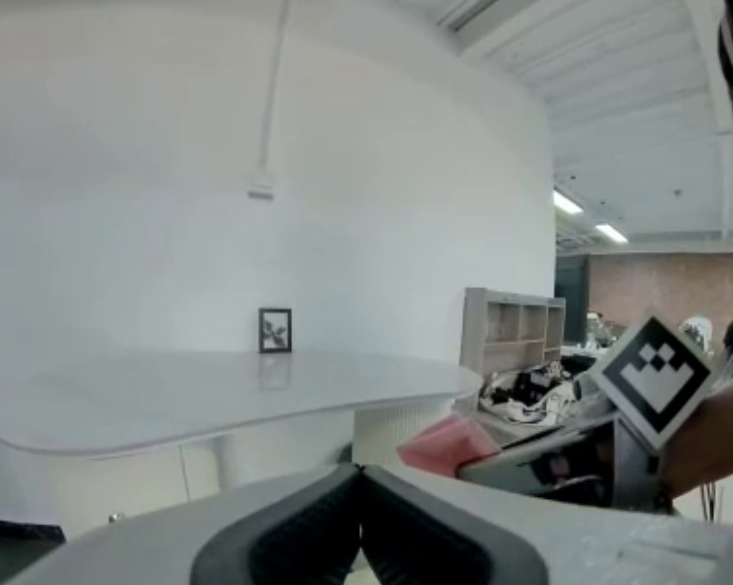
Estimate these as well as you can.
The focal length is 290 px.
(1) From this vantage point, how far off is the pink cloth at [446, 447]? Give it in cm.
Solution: roughly 22.3 cm
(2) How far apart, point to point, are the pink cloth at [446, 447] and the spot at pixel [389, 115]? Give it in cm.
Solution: roughly 140.9 cm
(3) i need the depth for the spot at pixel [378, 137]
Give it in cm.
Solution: roughly 122.7 cm
